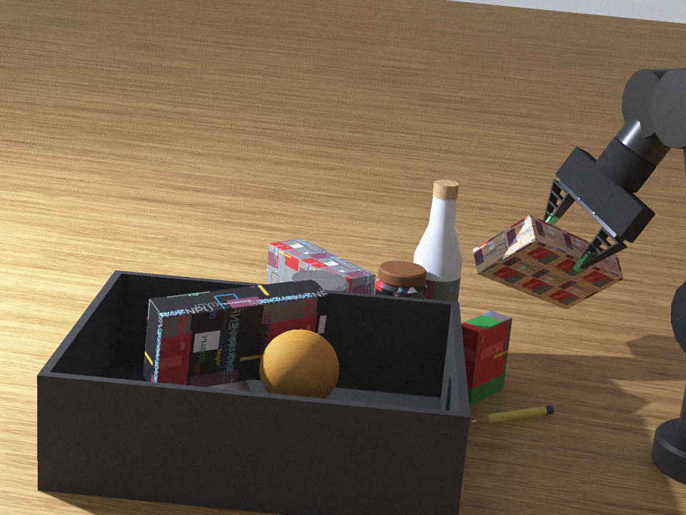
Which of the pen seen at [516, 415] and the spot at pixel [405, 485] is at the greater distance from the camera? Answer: The pen seen at [516, 415]
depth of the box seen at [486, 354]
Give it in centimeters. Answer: About 138 centimetres
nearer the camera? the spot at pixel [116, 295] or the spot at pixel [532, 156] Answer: The spot at pixel [116, 295]
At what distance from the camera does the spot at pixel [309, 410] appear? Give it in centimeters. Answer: About 109 centimetres
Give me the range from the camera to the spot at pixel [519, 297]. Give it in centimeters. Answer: About 175 centimetres
